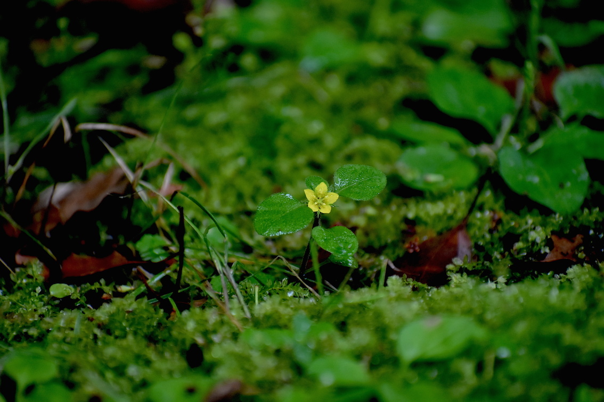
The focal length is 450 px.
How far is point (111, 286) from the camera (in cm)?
17.9
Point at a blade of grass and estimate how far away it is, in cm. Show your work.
Location: (40, 137)
Opposite edges: (6, 181), (74, 98)
Apparent span = sqrt((74 - 6)^2 + (181 - 98)^2) = 107 px
Physical span ≈ 5.0 cm
Depth = focal length * physical span / apparent span = 450 * 5.0 / 107 = 21.0 cm
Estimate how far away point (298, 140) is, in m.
0.259
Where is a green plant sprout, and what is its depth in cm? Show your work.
Location: (318, 206)
Opposite edges: (262, 234), (385, 182)
Apparent span = sqrt((385 - 262)^2 + (234 - 182)^2) = 134 px
Physical span ≈ 5.0 cm
Depth = focal length * physical span / apparent span = 450 * 5.0 / 134 = 16.8 cm
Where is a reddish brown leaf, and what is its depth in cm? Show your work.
Location: (75, 198)
Opposite edges: (27, 227), (123, 175)
Apparent span = sqrt((123 - 27)^2 + (227 - 175)^2) = 109 px
Physical span ≈ 5.0 cm
Depth = focal length * physical span / apparent span = 450 * 5.0 / 109 = 20.6 cm
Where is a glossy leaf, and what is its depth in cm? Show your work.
Location: (547, 176)
Opposite edges: (499, 159), (586, 190)
Apparent span = sqrt((586 - 499)^2 + (190 - 159)^2) = 92 px
Physical span ≈ 4.1 cm
Depth = focal length * physical span / apparent span = 450 * 4.1 / 92 = 20.1 cm
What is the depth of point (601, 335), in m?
0.133
